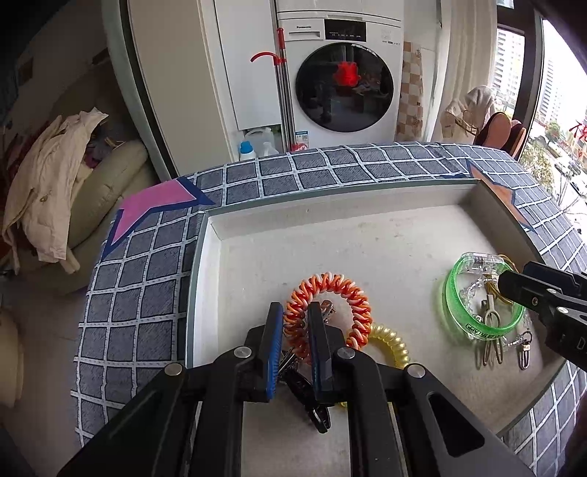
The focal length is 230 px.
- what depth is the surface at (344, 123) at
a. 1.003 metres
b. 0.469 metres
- a.
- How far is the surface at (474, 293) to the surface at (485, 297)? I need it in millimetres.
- 16 millimetres
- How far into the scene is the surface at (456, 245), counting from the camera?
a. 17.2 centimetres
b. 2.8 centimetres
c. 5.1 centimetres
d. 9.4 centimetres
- a.
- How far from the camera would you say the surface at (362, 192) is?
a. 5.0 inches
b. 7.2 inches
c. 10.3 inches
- b.
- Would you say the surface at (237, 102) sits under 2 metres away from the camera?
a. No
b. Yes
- b.
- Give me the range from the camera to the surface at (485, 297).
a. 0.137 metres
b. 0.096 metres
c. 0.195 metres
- a.
